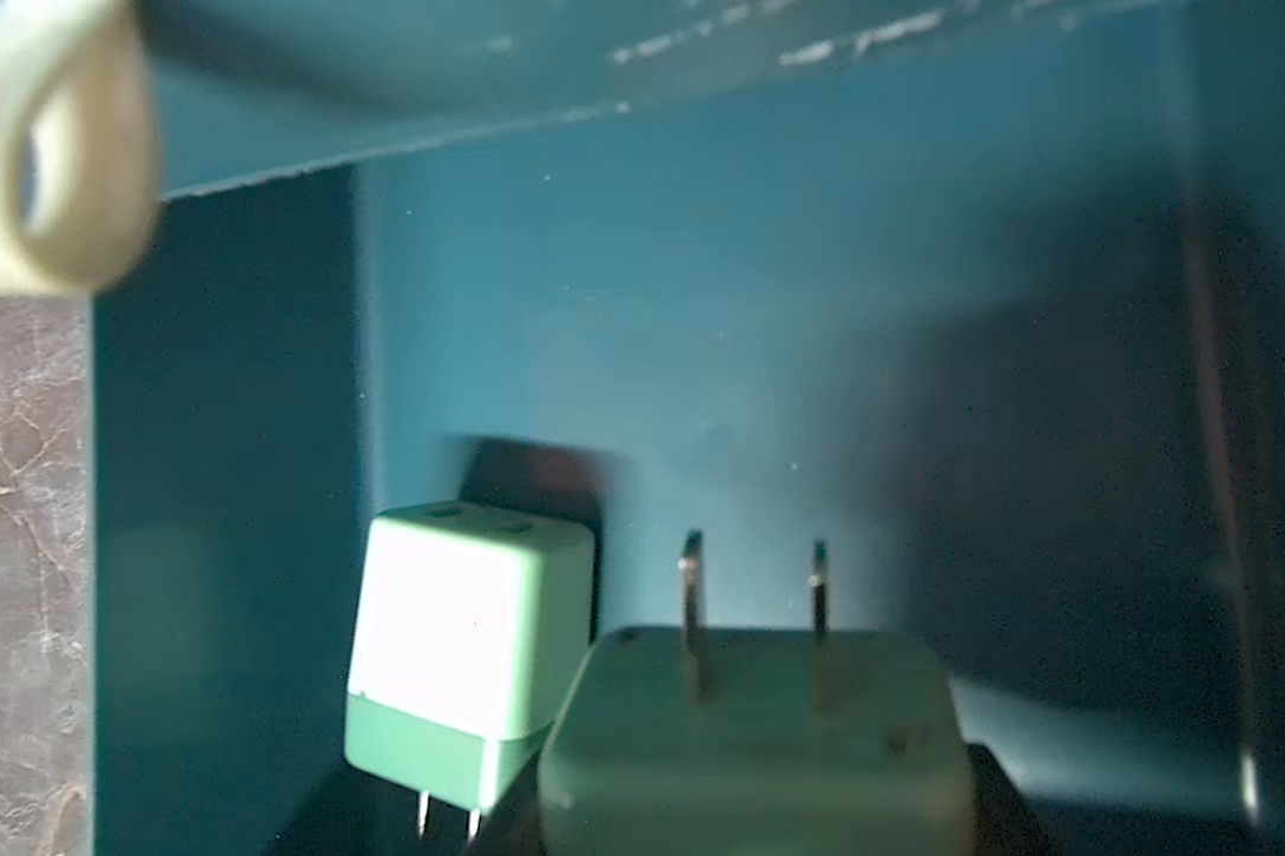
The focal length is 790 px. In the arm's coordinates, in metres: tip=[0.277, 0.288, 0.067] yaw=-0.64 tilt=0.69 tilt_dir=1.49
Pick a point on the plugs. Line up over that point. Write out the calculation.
Plugs: pixel (753, 815)
Going straight down, the gripper lands at: (756, 798)
Gap right in the picture ≈ 0.010 m
Gap up in the picture ≈ 0.010 m (measured parallel to the ground, though from here the point appears below the landing spot)
Picture right, in the arm's axes = (cos(yaw), sin(yaw)) = (cos(-0.64), sin(-0.64)) = (0.802, -0.597)
Picture up, in the arm's axes = (-sin(yaw), cos(yaw)) = (0.597, 0.802)
Move = gap right * picture right + gap up * picture up = 0.010 * (0.802, -0.597) + 0.010 * (0.597, 0.802) = (0.014, 0.002) m
New position = tip + move = (0.277, 0.288) + (0.014, 0.002) = (0.291, 0.290) m
Length of the move = sqrt(0.014^2 + 0.002^2) = 0.014 m
Lined up to begin with (within 0.02 m)? 0.014 < 0.02, so yes
